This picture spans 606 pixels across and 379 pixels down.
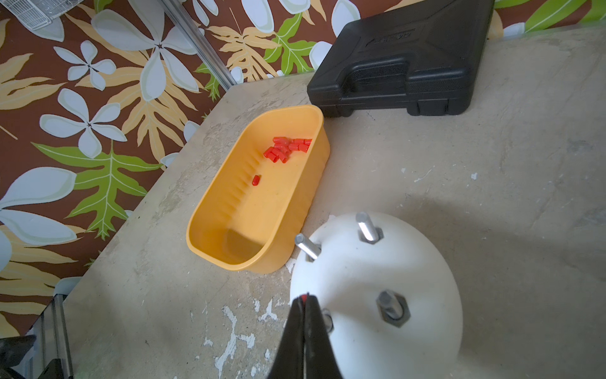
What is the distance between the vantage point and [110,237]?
0.588 meters

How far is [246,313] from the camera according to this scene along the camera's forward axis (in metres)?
0.271

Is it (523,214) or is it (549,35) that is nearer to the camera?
(523,214)

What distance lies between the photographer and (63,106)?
1.578 feet

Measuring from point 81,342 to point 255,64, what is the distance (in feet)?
2.370

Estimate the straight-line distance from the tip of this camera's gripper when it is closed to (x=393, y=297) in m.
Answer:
0.044

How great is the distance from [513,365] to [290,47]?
2.058 ft

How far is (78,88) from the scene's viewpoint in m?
0.494

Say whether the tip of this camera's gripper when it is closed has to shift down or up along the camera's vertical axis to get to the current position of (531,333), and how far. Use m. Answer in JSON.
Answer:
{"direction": "down", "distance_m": 0.050}

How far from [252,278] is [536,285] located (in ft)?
0.943

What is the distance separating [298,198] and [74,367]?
1.613 feet

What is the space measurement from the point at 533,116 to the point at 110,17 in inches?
32.88

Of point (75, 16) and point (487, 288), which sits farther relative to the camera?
point (75, 16)

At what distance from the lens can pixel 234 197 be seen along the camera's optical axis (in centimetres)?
36.9

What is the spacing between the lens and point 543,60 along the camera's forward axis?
0.866 ft

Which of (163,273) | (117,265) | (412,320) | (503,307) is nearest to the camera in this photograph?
(412,320)

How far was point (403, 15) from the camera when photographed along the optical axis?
33.9cm

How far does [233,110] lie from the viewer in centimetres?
61.4

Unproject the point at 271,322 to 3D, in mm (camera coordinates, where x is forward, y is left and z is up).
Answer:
(250, 35, -146)

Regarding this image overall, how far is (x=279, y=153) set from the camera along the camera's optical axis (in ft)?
1.277

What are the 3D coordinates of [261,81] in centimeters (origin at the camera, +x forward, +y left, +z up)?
(62.5, 11.7, 29.3)

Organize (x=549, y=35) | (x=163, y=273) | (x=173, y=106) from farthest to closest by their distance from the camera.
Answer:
(x=173, y=106)
(x=163, y=273)
(x=549, y=35)

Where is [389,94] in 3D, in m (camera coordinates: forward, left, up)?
(0.295, -0.122, 0.122)

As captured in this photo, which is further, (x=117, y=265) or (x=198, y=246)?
(x=117, y=265)

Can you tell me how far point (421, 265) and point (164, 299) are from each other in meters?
0.397

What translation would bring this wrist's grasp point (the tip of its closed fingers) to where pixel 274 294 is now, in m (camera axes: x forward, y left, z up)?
(0.171, 0.035, -0.072)

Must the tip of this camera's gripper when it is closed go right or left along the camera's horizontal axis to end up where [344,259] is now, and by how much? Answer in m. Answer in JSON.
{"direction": "right", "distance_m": 0.025}
